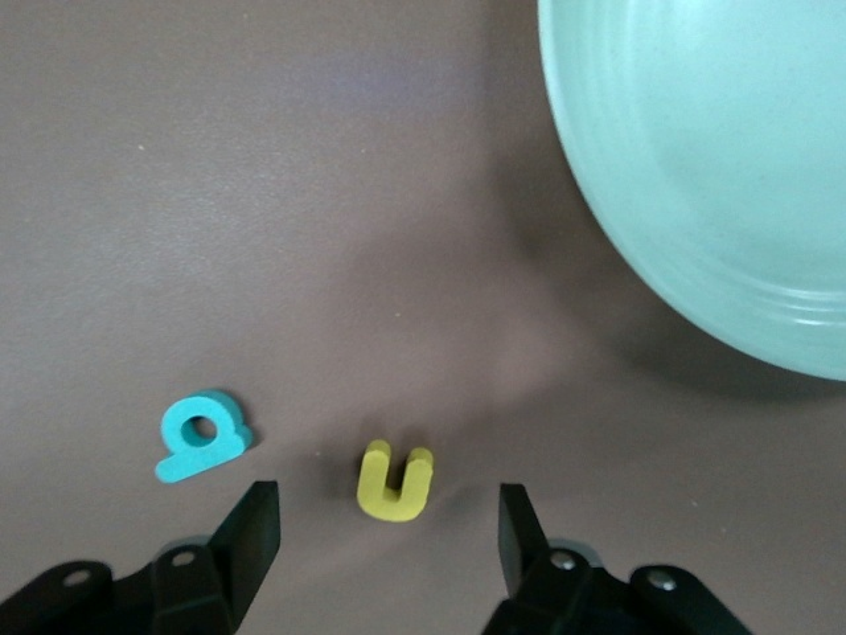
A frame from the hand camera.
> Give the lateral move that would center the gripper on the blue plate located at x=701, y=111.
89 millimetres to the right
